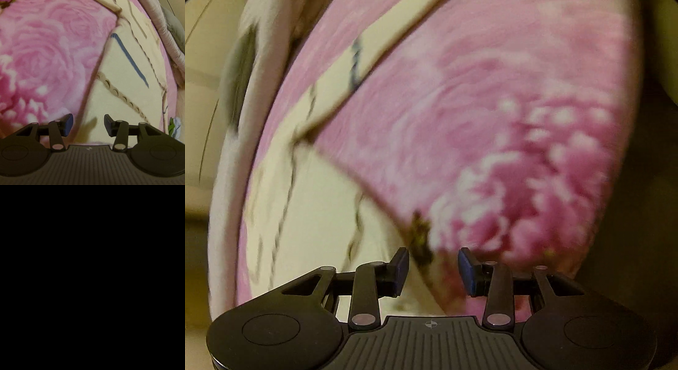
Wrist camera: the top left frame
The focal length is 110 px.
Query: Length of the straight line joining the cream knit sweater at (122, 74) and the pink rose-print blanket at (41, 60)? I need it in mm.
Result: approximately 159 mm
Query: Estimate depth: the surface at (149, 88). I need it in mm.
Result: approximately 321 mm
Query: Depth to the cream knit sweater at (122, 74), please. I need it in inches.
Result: approximately 8.2 in
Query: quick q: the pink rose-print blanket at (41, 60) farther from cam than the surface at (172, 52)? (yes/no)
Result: no
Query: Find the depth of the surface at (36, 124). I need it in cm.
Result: approximately 8.4 cm
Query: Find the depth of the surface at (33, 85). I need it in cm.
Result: approximately 9.8 cm
